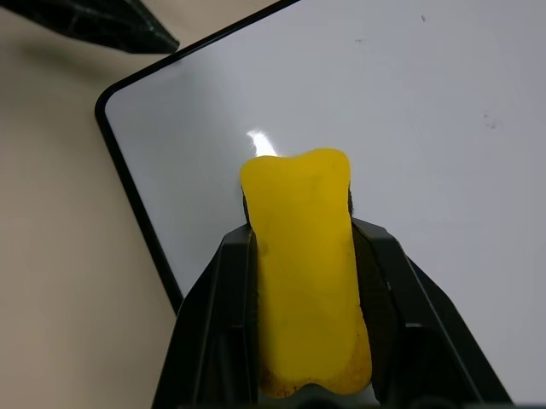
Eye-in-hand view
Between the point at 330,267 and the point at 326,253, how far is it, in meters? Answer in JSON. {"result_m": 0.004}
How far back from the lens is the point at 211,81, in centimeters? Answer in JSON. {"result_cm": 13.1}
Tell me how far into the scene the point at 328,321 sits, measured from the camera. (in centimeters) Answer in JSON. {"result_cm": 8.0}
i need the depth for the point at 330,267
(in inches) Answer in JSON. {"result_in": 3.4}
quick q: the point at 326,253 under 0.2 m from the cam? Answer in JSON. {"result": true}
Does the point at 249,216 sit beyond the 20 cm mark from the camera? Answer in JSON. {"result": false}
